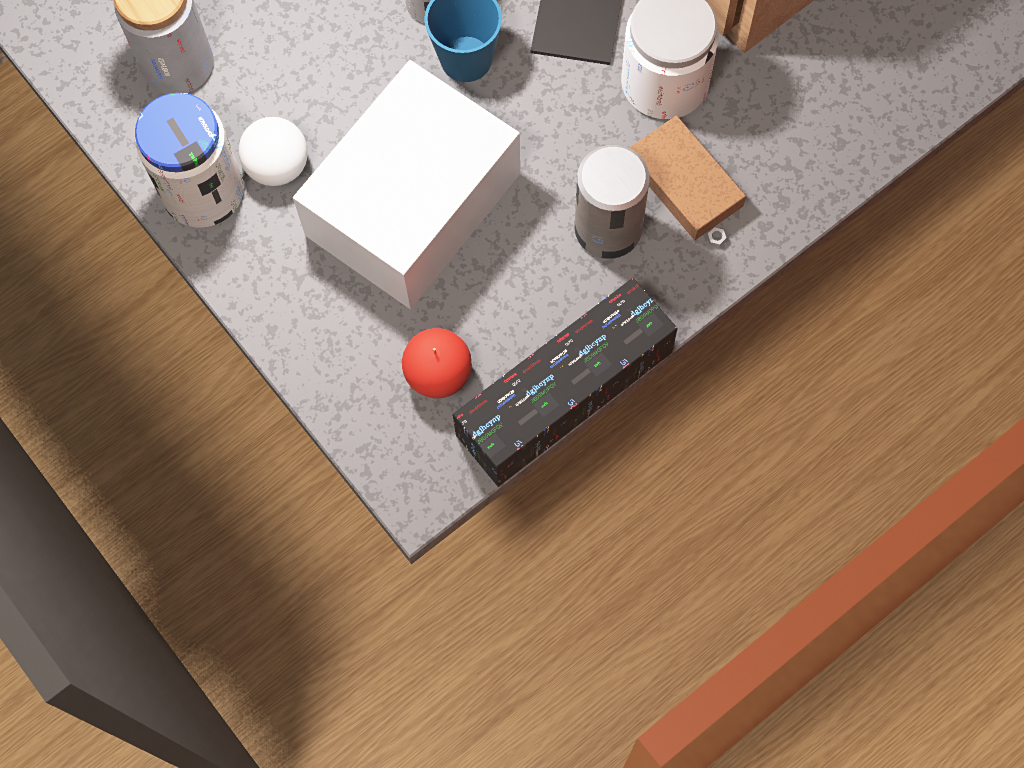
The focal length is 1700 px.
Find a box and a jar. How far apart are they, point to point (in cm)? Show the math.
Box: pixel (409, 183), depth ≈ 157.9 cm
Jar: pixel (189, 159), depth ≈ 153.9 cm
Difference in the image plane ≈ 19.7 cm
Depth difference = 157.9 − 153.9 = 4.0 cm
Total distance = √(difference in the image plane² + depth difference²) = √(19.7² + 4.0²) = 20.1 cm
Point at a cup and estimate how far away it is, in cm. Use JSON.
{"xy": [464, 33], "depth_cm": 172.0}
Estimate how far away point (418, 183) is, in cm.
157.9
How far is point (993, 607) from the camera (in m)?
2.196
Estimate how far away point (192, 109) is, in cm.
155.4
